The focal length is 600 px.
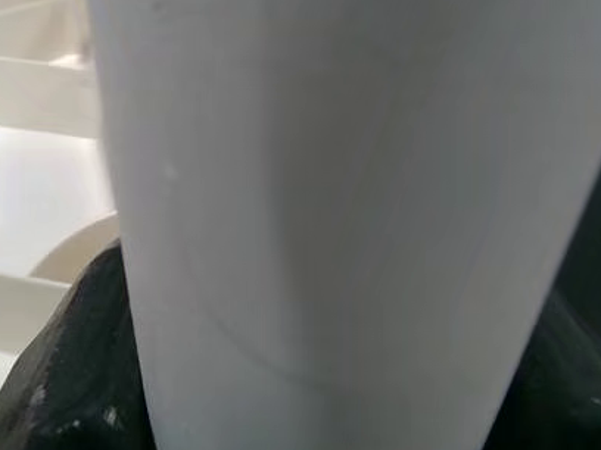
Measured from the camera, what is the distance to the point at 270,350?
0.173 feet

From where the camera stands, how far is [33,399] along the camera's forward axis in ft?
0.186

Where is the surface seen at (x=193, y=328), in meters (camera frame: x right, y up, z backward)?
(-0.010, -0.009, -0.054)

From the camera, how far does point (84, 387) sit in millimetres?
57

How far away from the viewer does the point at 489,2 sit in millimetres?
49

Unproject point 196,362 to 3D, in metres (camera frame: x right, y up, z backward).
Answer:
(-0.010, -0.013, -0.055)

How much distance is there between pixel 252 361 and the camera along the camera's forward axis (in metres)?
0.053

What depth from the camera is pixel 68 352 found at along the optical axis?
0.195 feet

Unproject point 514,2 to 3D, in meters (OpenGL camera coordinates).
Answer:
(0.017, 0.018, -0.049)

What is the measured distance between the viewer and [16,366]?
62mm

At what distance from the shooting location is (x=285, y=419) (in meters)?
0.055

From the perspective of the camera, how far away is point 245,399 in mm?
55
